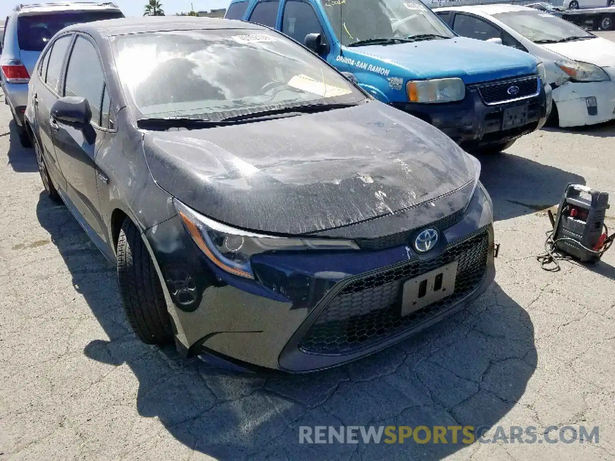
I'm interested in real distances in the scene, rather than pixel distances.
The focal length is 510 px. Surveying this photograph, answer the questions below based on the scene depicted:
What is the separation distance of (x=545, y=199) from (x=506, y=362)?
96.5 inches

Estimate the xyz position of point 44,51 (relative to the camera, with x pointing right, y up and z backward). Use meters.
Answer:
(-2.20, 1.50, -4.28)

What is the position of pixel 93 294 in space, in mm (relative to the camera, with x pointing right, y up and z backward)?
(-1343, -404, -3207)

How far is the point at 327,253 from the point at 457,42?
409cm

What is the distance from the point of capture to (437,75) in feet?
14.1

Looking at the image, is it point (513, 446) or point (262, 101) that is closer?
point (513, 446)

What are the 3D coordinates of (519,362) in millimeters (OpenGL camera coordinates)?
(1022, -635, -2463)

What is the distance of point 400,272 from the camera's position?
6.98 feet

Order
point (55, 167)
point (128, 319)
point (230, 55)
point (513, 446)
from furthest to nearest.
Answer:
1. point (55, 167)
2. point (230, 55)
3. point (128, 319)
4. point (513, 446)

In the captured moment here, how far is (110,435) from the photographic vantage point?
7.02 feet

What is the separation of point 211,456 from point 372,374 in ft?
2.71

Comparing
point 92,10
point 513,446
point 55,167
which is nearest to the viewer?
point 513,446

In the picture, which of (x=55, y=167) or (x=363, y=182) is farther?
(x=55, y=167)

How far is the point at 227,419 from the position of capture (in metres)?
2.20

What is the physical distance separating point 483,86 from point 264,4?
10.1ft

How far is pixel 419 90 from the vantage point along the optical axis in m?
4.28

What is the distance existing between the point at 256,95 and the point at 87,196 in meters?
1.17

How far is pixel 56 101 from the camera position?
281 centimetres

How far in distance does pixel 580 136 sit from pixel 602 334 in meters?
4.43

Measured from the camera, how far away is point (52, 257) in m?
3.74

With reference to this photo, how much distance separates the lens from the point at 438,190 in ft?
7.56

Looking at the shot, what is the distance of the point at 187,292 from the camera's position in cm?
207
